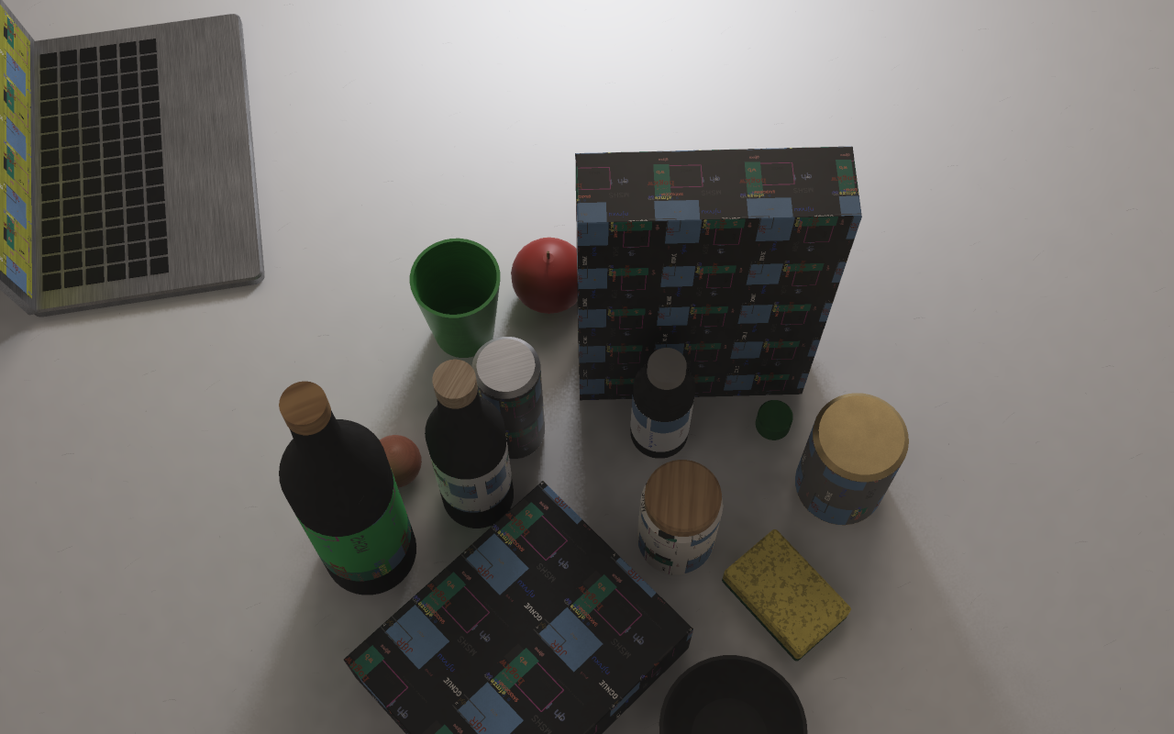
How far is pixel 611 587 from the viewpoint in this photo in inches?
42.21

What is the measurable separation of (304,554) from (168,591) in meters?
0.11

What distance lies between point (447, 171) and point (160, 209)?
0.26m

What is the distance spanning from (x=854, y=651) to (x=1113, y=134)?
1.874 ft

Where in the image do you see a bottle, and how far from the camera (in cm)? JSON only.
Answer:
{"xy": [344, 494], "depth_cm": 95.2}

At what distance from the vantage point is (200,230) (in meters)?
1.27

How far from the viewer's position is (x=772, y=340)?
1.11 metres

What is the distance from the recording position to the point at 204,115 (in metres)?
1.32

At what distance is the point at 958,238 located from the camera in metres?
1.28

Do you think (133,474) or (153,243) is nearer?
(133,474)

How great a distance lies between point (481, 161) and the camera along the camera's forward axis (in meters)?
1.31

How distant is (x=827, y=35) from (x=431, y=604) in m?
0.69

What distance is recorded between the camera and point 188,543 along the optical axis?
45.35 inches

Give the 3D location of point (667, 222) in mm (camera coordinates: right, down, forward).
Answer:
(54, -97, 942)

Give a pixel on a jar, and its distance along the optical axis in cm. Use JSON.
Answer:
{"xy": [679, 517], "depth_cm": 104.6}

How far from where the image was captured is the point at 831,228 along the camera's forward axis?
95.6cm

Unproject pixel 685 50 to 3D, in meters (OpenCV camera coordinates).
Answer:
(0.096, -0.309, 1.366)

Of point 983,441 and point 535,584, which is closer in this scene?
point 535,584

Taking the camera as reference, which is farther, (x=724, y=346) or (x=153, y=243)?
(x=153, y=243)
